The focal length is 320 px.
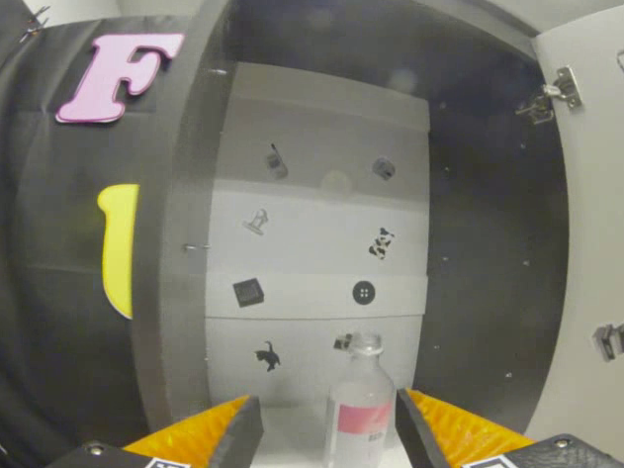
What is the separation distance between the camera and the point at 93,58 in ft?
2.018

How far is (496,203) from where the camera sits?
0.403 metres

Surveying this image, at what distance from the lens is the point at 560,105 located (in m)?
0.268

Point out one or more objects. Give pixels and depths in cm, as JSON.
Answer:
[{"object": "bottle", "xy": [358, 413], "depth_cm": 24.5}]

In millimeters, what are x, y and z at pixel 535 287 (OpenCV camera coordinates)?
(278, 75, 318)

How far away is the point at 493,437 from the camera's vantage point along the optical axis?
0.081 m

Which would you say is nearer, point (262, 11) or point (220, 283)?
point (262, 11)

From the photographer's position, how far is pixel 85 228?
576 mm

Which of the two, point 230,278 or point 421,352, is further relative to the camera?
point 421,352

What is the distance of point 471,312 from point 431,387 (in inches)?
7.72

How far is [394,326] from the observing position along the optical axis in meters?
0.540

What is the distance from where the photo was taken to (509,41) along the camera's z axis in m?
0.276

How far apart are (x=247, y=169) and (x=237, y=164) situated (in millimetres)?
19

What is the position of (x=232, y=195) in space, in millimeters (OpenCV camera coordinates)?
(-125, -69, 484)

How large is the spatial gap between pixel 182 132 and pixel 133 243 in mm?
74

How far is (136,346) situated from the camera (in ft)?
0.437

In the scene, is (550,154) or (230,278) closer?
(550,154)

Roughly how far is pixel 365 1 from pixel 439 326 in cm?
56.9
